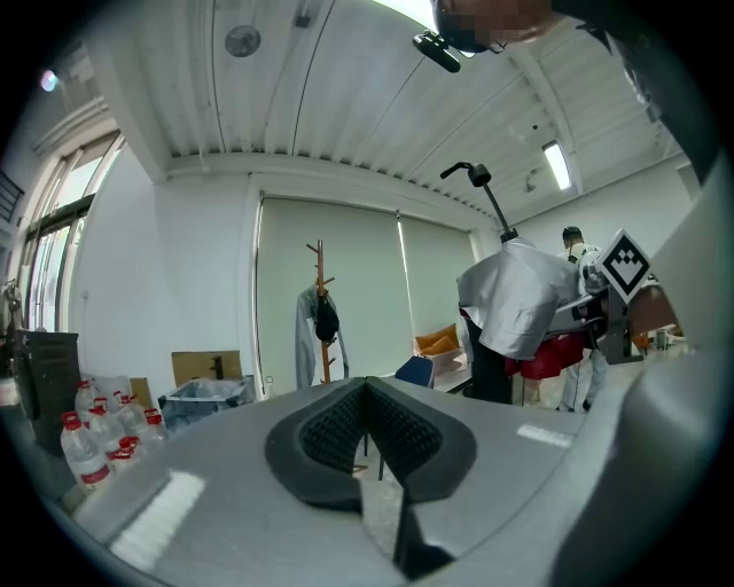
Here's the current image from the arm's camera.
Camera-to-spot at (x=449, y=344) range (m)?

Around 1.79 m.

Between the pale garment at (x=305, y=333) and the spot at (x=327, y=256), what's the distance (m)?

Around 1.11 m.

Any idea how far the spot at (x=384, y=359) is from the spot at (x=474, y=154) (m)?

Around 2.65 m.

Which of the spot at (x=389, y=306) or the pale garment at (x=305, y=333) is the shorter distance from the camera?

The pale garment at (x=305, y=333).

